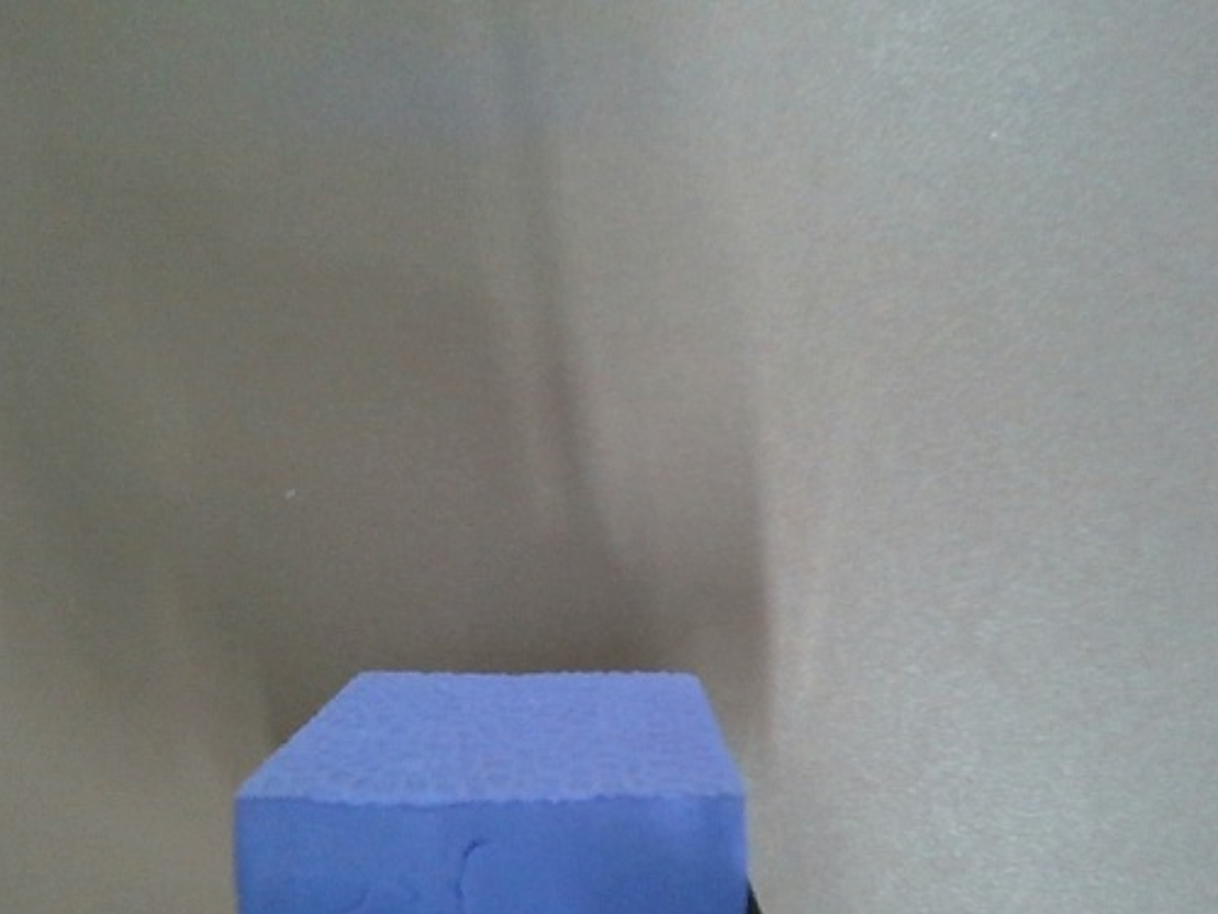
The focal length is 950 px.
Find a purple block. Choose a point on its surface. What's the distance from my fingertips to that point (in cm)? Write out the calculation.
Where the fingertips would meet: at (520, 913), depth ≈ 16.4 cm
Purple block: at (493, 864), depth ≈ 10.7 cm
Ahead = object depth - fingertip depth = 10.7 - 16.4 = -5.7 cm
Right of the fingertips ≈ 0.0 cm
Down from the fingertips ≈ -2.7 cm
Straight-line distance = √(ahead² + right² + down²) = √((-5.7)² + 0.0² + (-2.7)²) = 6.3 cm
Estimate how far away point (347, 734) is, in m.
0.132
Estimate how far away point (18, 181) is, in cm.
17.8
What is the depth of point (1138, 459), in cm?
16.1
